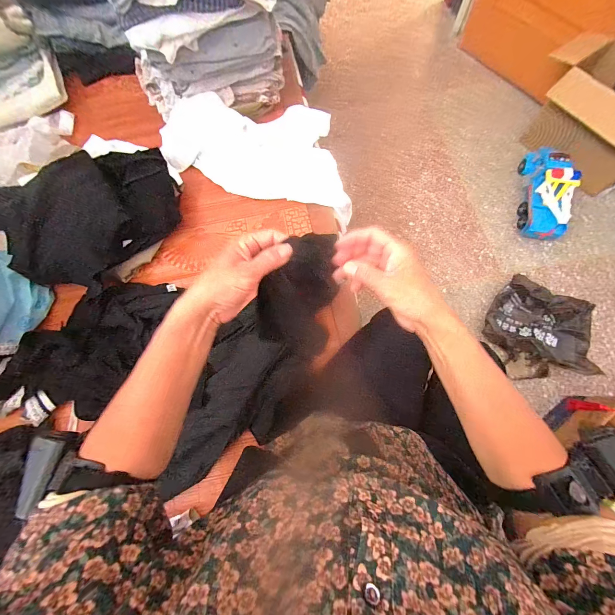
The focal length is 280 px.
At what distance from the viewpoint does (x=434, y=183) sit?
1090 millimetres

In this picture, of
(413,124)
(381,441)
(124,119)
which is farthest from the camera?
(413,124)

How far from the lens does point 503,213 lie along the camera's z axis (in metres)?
1.029

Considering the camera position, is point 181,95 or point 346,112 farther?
point 346,112

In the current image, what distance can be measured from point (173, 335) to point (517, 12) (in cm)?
156.9

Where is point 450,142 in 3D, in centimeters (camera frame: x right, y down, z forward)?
(58.2, -67.1, 112.2)

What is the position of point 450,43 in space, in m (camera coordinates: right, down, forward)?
(0.622, -1.148, 1.203)

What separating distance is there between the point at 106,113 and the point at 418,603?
107.4 centimetres

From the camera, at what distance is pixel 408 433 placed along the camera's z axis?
386 mm

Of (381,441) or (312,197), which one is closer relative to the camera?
(381,441)

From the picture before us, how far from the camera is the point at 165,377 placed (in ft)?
0.893

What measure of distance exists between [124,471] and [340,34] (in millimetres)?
1803

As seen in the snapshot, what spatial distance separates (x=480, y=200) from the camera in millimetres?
1052

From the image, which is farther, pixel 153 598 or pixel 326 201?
pixel 326 201

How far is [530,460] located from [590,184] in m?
1.204

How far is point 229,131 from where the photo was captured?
0.631 m

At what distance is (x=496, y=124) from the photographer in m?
1.116

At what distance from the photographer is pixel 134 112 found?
734mm

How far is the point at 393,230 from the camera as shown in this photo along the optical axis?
1.047 metres

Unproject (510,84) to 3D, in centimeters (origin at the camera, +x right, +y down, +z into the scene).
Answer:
(81.6, -89.5, 110.9)

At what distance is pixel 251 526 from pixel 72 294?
0.659 meters

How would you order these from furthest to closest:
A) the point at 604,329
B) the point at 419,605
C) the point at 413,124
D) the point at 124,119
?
the point at 413,124 → the point at 604,329 → the point at 124,119 → the point at 419,605

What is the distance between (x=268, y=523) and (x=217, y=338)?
37.5 cm
